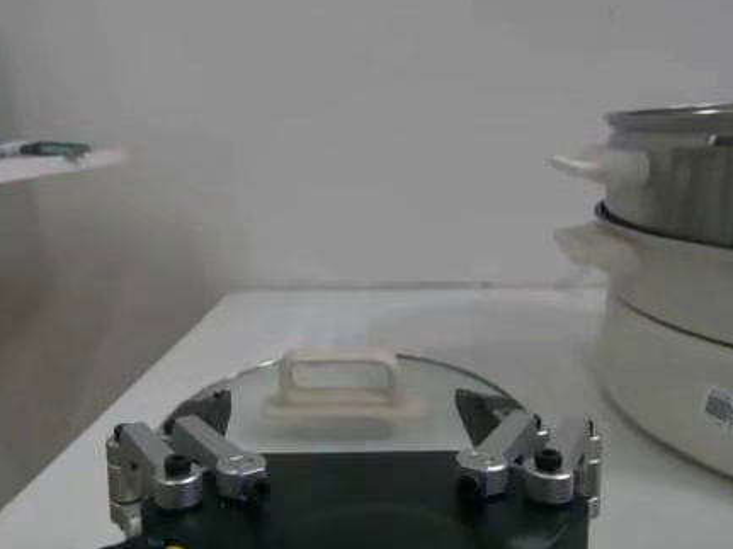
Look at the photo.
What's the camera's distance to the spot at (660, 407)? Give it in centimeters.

38.0

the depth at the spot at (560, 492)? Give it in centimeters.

15.6

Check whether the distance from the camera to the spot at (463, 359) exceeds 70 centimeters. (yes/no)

No

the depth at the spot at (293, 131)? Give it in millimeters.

717

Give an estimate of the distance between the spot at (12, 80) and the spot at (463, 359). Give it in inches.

27.7

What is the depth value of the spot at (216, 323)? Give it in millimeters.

656

